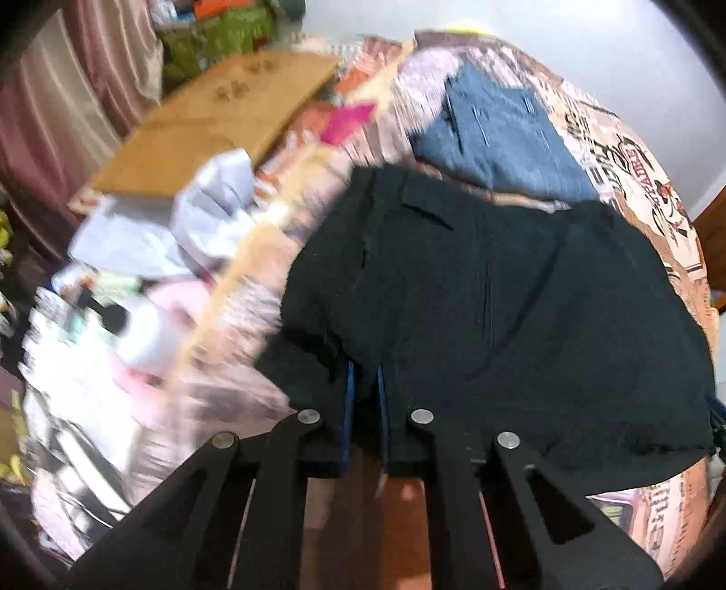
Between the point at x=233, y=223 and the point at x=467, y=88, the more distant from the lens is the point at x=467, y=88.
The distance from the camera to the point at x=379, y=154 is 24.6cm.
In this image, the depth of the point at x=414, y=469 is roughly 6.2cm.
